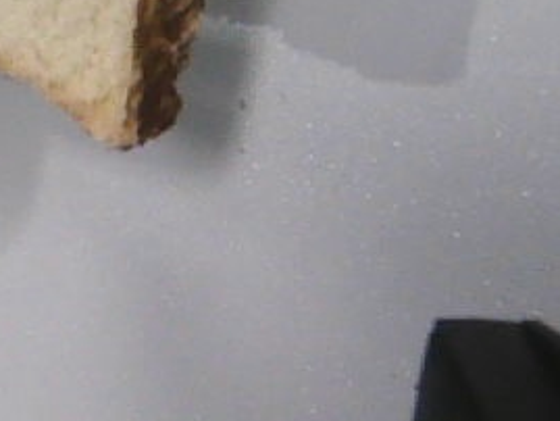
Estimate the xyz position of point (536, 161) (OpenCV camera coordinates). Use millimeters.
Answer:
(42, -8, 177)

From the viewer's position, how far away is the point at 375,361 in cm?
20.8

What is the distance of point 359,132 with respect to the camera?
19.4 centimetres

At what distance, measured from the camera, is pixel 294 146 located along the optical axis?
7.98 inches

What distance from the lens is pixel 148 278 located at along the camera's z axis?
9.26 inches

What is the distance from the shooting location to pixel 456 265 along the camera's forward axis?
0.629 feet

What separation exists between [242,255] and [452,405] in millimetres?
119

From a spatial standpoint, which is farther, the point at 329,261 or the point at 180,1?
the point at 329,261

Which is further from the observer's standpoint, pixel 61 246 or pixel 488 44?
pixel 61 246

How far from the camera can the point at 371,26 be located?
186 millimetres

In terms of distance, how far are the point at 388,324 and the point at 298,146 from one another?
0.125 ft

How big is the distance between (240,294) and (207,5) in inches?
2.45

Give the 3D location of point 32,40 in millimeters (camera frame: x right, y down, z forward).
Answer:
(-43, -30, 175)

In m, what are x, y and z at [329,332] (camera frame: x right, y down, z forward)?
(0.010, 0.024, 0.212)

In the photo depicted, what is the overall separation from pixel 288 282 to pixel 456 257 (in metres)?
0.038

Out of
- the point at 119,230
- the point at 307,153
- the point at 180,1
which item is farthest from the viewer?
the point at 119,230

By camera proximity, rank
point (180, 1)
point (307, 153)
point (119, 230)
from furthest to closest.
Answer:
1. point (119, 230)
2. point (307, 153)
3. point (180, 1)

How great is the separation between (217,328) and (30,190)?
0.061m

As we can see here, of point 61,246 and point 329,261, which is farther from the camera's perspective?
point 61,246

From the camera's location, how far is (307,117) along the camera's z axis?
19.9cm

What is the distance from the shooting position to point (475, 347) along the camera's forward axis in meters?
0.104

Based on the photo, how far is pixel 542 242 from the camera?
0.594 ft
